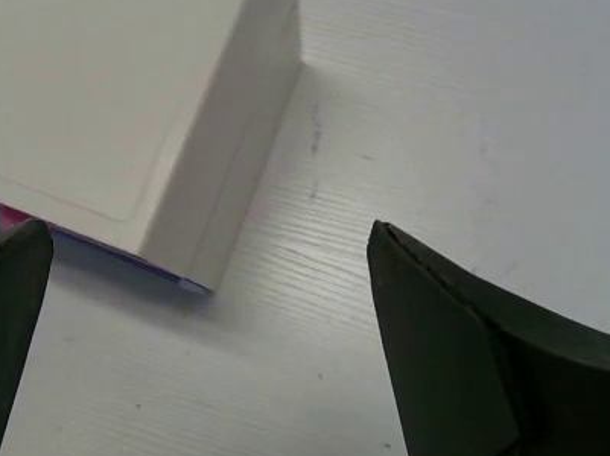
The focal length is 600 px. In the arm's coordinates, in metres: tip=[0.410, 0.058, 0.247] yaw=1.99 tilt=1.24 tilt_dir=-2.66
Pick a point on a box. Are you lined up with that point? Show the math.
Box: at (55, 35)
Where the gripper would land, going straight down: (281, 323)
Offset right in the picture ≈ -0.084 m
Offset up in the picture ≈ 0.108 m
Picture right, in the arm's axes = (cos(yaw), sin(yaw)) = (cos(1.99), sin(1.99)) = (-0.407, 0.913)
Picture up, in the arm's axes = (-sin(yaw), cos(yaw)) = (-0.913, -0.407)
Move = offset right × picture right + offset up × picture up = -0.084 × (-0.407, 0.913) + 0.108 × (-0.913, -0.407) = (-0.064, -0.121) m
New position = tip + move = (0.410, 0.058) + (-0.064, -0.121) = (0.346, -0.063) m
Length of the move = √((-0.064)² + (-0.121)²) = 0.137 m
Lined up (within 0.02 m)? 0.137 ≥ 0.02, so no
